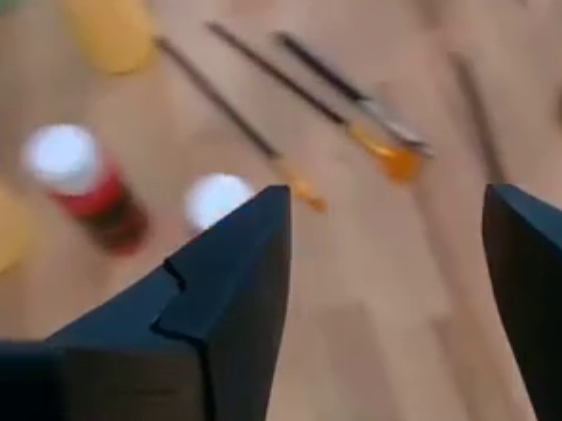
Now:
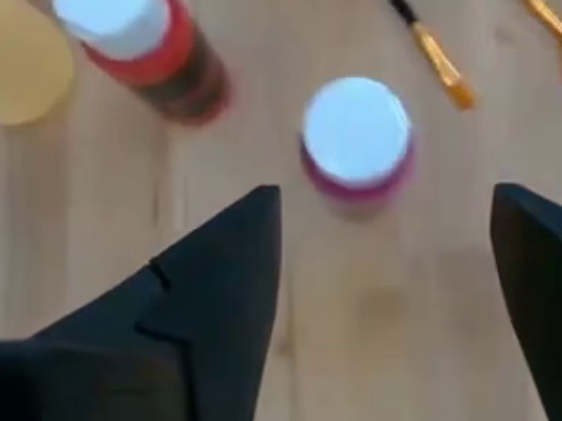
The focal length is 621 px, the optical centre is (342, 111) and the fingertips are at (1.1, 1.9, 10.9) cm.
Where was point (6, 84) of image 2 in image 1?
out of view
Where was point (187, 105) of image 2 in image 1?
[121, 231]
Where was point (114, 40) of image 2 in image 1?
[70, 178]
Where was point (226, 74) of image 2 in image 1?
[148, 211]
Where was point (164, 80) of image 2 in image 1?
[105, 210]
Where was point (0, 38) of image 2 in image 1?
out of view
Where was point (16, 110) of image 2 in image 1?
out of view
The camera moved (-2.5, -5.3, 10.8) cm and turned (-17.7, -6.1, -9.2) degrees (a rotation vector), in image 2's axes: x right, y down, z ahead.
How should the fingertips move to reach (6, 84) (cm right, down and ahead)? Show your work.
Same point in image 1: out of view, so can't triangulate
Depth ≈ 23.0 cm
Right of the camera ≈ -12.6 cm
Down from the camera ≈ -1.0 cm
Offset = (right, down, depth) - fingertips = (-12.6, -1.0, 23.0) - (1.1, 1.9, 10.9) = (-13.7, -2.9, 12.1) cm
If I closed now, would that point be between the fingertips? no
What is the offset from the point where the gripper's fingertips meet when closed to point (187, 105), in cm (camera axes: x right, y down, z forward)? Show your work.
Same point in image 1: (121, 231)
Lens distortion: small
With the camera's turn undone = (121, 231) rotated by (17.7, 6.1, 9.2) degrees = (193, 7)
Parallax in y = 7 - 105 = -98 px
Pixels from centre = 7 - 111 = -104 px
Depth = (focal length · move down - pixels from centre · move ahead) / parallax = (621 · (-5.3) - (-104) · 10.8) / (-98) = (-3291.3 - (-1123.2)) / (-98) = -2168.1 / (-98) = 22.1 cm
Right of the camera = (x - centre x) · depth / focal length = (187 - 342) · 22.1 / 621 = -5.5 cm
Down from the camera = (y - centre y) · depth / focal length = (105 - 111) · 22.1 / 621 = -0.2 cm
Offset = (right, down, depth) - fingertips = (-5.5, -0.2, 22.1) - (1.1, 1.9, 10.9) = (-6.6, -2.1, 11.2) cm
If I closed now, would that point be between the fingertips? no
